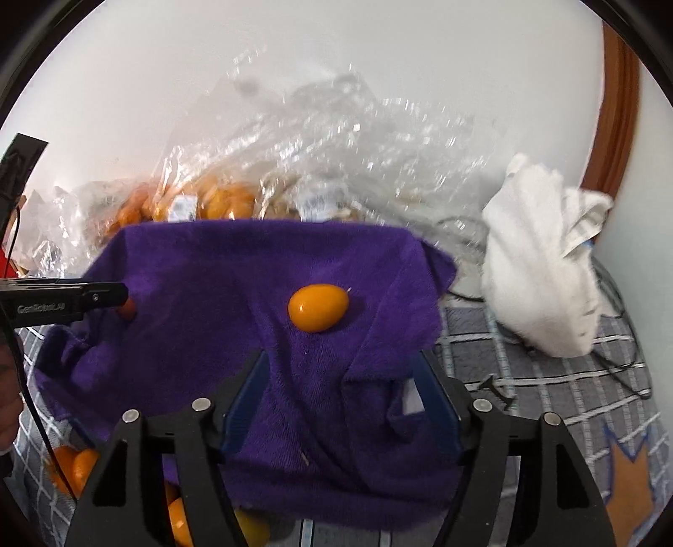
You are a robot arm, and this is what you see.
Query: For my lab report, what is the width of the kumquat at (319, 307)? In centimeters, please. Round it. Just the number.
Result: 4
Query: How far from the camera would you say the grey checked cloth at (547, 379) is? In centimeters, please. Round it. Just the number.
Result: 15
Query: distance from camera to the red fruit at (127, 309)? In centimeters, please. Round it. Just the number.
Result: 17
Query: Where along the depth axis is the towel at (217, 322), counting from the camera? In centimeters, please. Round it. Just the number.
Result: 18
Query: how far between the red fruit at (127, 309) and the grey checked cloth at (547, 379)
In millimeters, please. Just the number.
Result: 358
